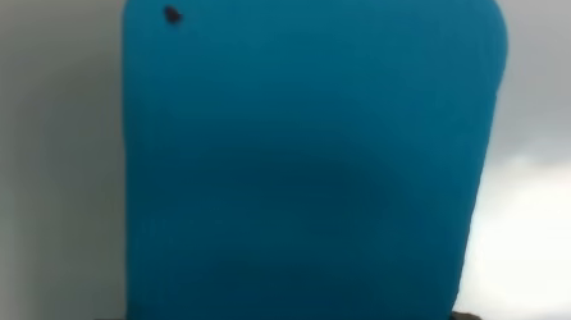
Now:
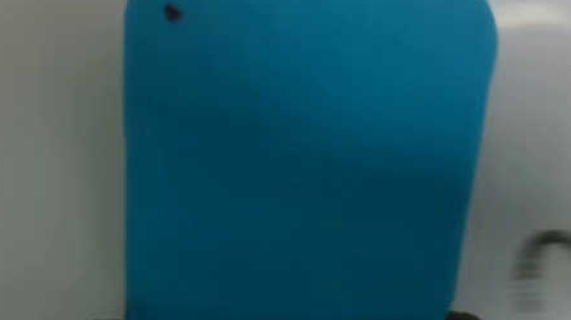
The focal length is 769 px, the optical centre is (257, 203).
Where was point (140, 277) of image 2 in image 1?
moved
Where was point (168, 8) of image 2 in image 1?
moved
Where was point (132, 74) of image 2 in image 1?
moved
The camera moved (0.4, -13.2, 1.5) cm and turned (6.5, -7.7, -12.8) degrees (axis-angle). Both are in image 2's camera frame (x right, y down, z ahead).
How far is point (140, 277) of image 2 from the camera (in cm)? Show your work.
Same point in image 1: it moved, so can't triangulate
Estimated depth ≈ 10.9 cm
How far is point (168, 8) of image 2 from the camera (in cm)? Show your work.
Same point in image 1: it moved, so can't triangulate
Estimated depth ≈ 10.0 cm
